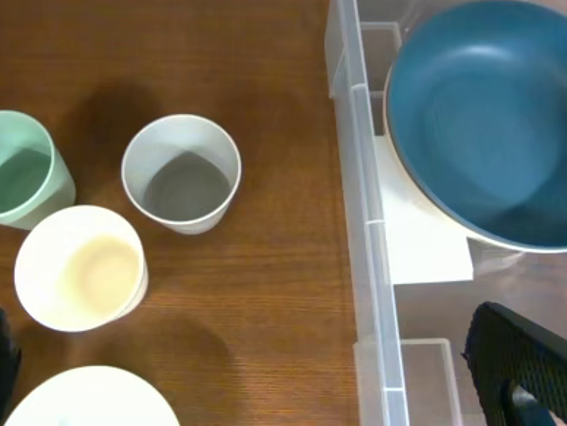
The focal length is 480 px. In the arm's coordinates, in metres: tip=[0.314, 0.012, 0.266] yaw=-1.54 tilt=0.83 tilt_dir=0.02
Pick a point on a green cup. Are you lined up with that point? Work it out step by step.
Green cup: at (3, 182)
Going straight down, the gripper lands at: (241, 346)
Error right in the image: about -0.189 m
Error up in the image: about 0.118 m
Image right, in the arm's axes = (cos(yaw), sin(yaw)) = (cos(-1.54), sin(-1.54)) = (0.031, -1.000)
Image up, in the arm's axes = (-sin(yaw), cos(yaw)) = (1.000, 0.031)
Move = error right * image right + error up * image up = -0.189 * (0.031, -1.000) + 0.118 * (1.000, 0.031) = (0.112, 0.193) m
Target = tip + move = (0.314, 0.012) + (0.112, 0.193) = (0.426, 0.205) m
Distance to move = sqrt(0.112^2 + 0.193^2) = 0.223 m
Lined up (within 0.02 m)? 0.223 >= 0.02, so no
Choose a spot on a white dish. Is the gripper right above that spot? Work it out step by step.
White dish: at (94, 395)
Going straight down, the gripper lands at: (241, 346)
Error right in the image: about -0.101 m
Error up in the image: about -0.034 m
Image right, in the arm's axes = (cos(yaw), sin(yaw)) = (cos(-1.54), sin(-1.54)) = (0.031, -1.000)
Image up, in the arm's axes = (-sin(yaw), cos(yaw)) = (1.000, 0.031)
Move = error right * image right + error up * image up = -0.101 * (0.031, -1.000) + (-0.034) * (1.000, 0.031) = (-0.037, 0.100) m
Target = tip + move = (0.314, 0.012) + (-0.037, 0.100) = (0.277, 0.112) m
Distance to move = sqrt((-0.037)^2 + 0.100^2) = 0.107 m
Lined up (within 0.02 m)? 0.107 >= 0.02, so no
